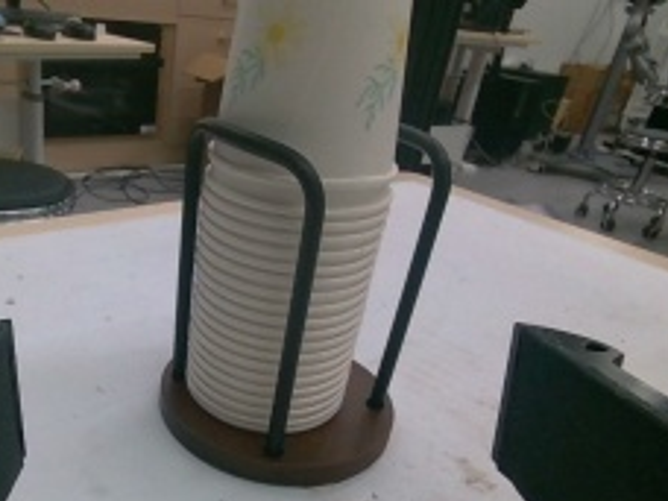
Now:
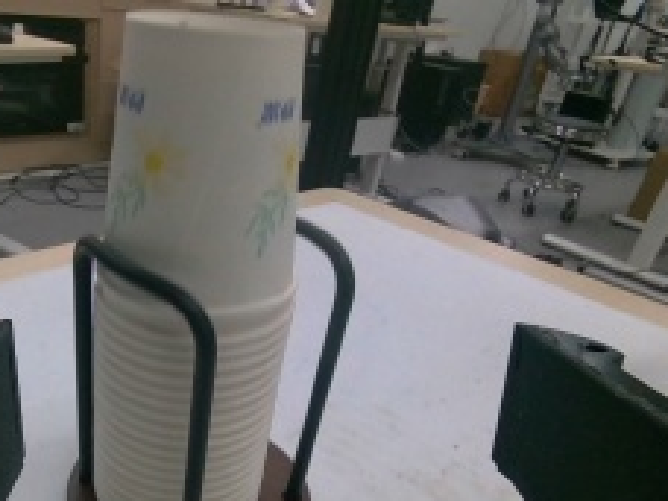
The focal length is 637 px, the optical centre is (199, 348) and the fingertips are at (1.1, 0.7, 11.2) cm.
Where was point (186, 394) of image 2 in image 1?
[289, 267]
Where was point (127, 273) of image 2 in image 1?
[244, 141]
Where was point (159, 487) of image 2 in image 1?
[255, 367]
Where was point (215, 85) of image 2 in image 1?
out of view
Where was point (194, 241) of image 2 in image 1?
[309, 110]
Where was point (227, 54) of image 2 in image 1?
out of view
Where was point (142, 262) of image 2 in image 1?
[258, 131]
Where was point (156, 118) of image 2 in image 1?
out of view
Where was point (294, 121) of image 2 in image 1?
[406, 3]
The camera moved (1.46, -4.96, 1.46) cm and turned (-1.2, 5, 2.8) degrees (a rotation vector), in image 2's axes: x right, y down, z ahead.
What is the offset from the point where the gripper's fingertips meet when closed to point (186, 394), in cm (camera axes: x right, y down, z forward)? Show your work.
In image 1: (289, 267)
Lens distortion: small
With the camera's turn undone = (289, 267) rotated by (1.2, -5, -2.8) degrees = (229, 251)
Shift in y = 251 - 394 = -143 px
Pixels from centre = 251 - 348 = -97 px
Depth = (focal length * move down - pixels from centre * move ahead) / shift = (637 * (-4.96) - (-97) * 1.46) / (-143) = (-3159.52 - (-141.62)) / (-143) = -3017.9 / (-143) = 21.1 cm
Right of the camera = (x - centre x) * depth / focal length = (186 - 199) * 21.1 / 637 = -0.4 cm
Down from the camera = (y - centre y) * depth / focal length = (394 - 348) * 21.1 / 637 = 1.5 cm
From the fingertips = (right, down, depth) - fingertips = (-0.4, 1.5, 21.1) - (1.1, 0.7, 11.2) = (-1.5, 0.8, 9.9) cm
Would closing now pinch that exact spot? no
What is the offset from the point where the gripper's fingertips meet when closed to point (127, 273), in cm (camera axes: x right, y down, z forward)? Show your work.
In image 1: (244, 141)
Lens distortion: small
With the camera's turn undone = (244, 141) rotated by (1.2, -5, -2.8) degrees = (178, 126)
Shift in y = 126 - 273 = -147 px
Pixels from centre = 126 - 348 = -222 px
Depth = (focal length * move down - pixels from centre * move ahead) / shift = (637 * (-4.96) - (-222) * 1.46) / (-147) = (-3159.52 - (-324.12)) / (-147) = -2835.4 / (-147) = 19.3 cm
Right of the camera = (x - centre x) * depth / focal length = (127 - 199) * 19.3 / 637 = -2.2 cm
Down from the camera = (y - centre y) * depth / focal length = (273 - 348) * 19.3 / 637 = -2.3 cm
From the fingertips = (right, down, depth) - fingertips = (-2.2, -2.3, 19.3) - (1.1, 0.7, 11.2) = (-3.3, -3.0, 8.1) cm
Would closing now pinch that exact spot? no
